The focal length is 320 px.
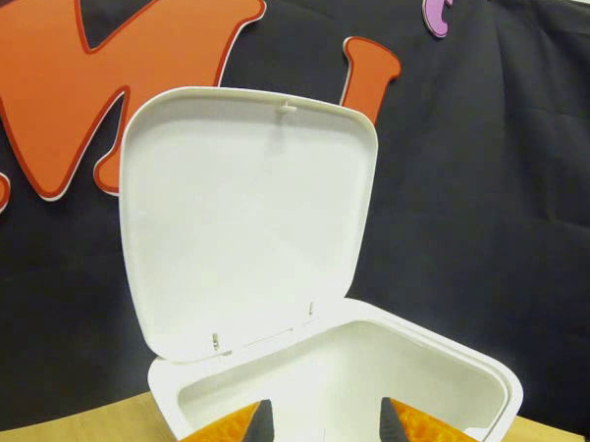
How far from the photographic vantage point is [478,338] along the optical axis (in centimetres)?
75.9

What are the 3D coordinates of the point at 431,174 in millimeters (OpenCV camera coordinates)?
(328, -139, 714)

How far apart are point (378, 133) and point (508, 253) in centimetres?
53.5

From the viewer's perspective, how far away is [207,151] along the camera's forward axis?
18.6cm

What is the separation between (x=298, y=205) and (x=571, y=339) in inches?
35.00

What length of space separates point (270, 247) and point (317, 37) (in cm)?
39.8

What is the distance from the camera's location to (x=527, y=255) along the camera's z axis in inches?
26.94

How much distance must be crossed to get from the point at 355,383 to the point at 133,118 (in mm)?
319

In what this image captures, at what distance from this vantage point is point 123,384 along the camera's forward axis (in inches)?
14.04

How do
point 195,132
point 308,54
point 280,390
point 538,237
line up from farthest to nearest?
point 538,237, point 308,54, point 280,390, point 195,132

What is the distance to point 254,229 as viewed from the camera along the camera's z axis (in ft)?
0.733

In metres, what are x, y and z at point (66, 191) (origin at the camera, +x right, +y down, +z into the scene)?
(-0.241, -0.047, 0.267)

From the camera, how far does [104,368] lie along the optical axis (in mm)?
332

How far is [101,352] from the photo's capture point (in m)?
0.326

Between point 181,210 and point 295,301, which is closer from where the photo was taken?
point 181,210

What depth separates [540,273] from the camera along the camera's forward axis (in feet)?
2.143

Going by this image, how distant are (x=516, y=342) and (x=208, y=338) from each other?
889 mm

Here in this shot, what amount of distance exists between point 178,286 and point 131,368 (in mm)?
302

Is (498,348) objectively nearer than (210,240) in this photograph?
No

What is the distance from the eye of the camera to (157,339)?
7.31 inches

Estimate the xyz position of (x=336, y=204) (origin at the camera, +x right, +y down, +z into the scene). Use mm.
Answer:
(35, -17, 268)

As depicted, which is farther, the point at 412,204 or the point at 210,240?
the point at 412,204

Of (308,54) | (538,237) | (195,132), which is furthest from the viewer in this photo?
(538,237)
